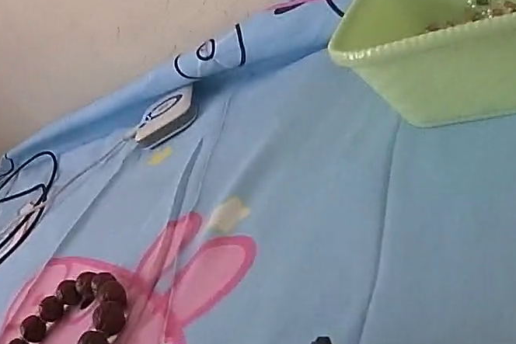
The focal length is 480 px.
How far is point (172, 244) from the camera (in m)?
0.273
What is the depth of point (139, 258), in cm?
28.3
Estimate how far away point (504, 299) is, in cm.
13.7
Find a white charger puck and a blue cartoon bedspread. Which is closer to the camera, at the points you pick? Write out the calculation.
White charger puck: at (165, 118), depth ~ 41.8 cm
Blue cartoon bedspread: at (510, 253), depth ~ 14.7 cm
Comparison: 14.7 < 41.8
Closer to the camera: blue cartoon bedspread
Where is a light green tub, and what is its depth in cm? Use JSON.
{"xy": [510, 36], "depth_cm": 15.9}
